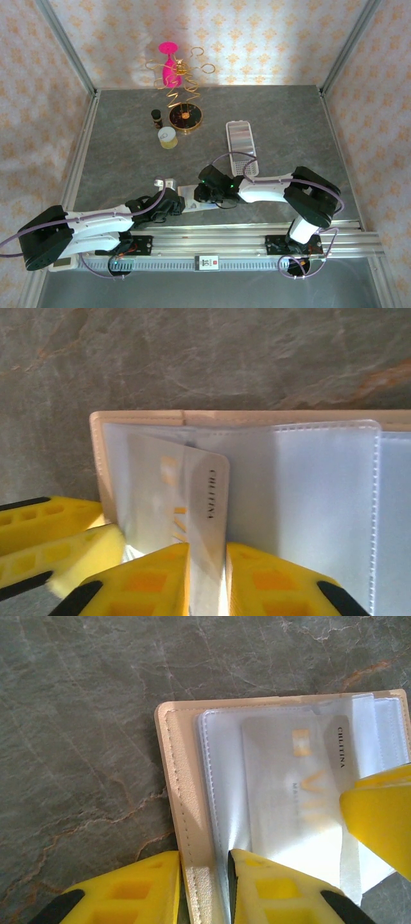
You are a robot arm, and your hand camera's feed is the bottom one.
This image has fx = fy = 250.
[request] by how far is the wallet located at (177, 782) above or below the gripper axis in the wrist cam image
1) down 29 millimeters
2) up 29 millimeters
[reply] 2)
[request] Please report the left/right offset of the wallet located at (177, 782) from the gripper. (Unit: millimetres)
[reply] left 10 millimeters
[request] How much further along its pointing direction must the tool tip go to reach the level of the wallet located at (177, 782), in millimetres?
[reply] 9 millimeters
